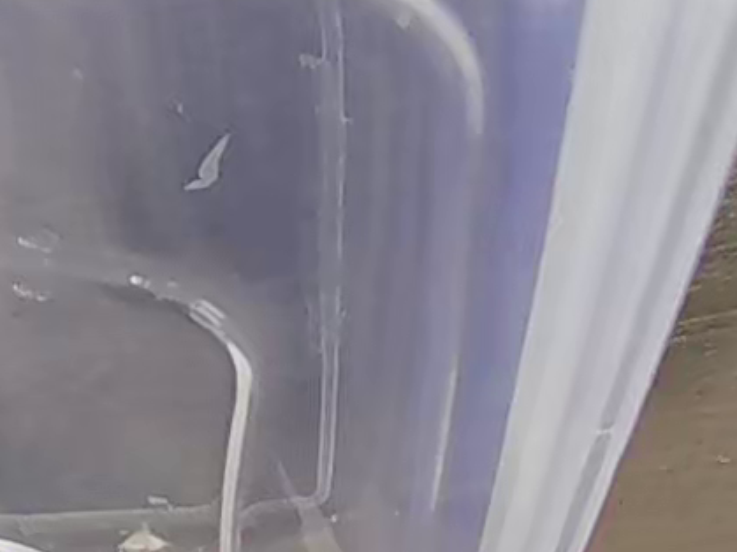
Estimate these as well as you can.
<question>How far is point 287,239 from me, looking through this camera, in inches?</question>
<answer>About 5.0 inches.</answer>
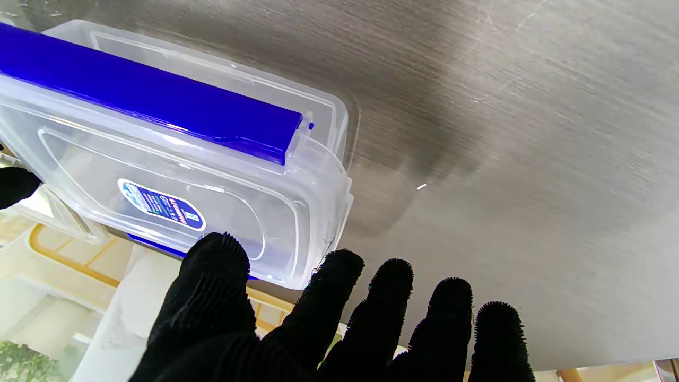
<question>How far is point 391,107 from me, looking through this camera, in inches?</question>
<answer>About 6.4 inches.</answer>
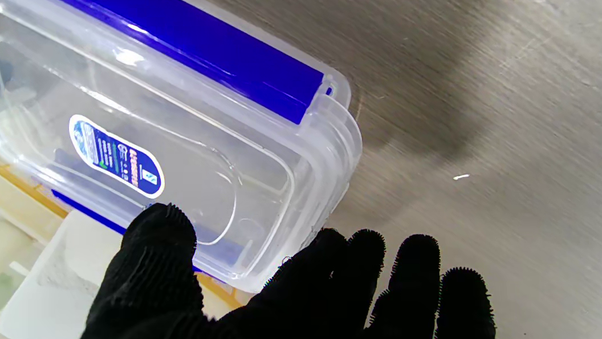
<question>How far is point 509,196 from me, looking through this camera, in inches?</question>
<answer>About 7.0 inches.</answer>
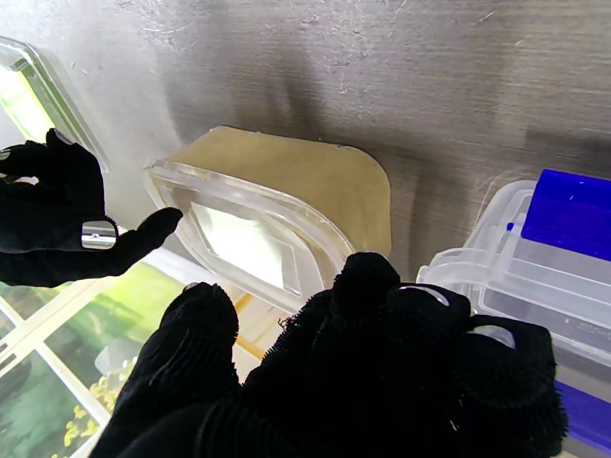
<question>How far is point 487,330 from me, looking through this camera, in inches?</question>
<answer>About 3.7 inches.</answer>
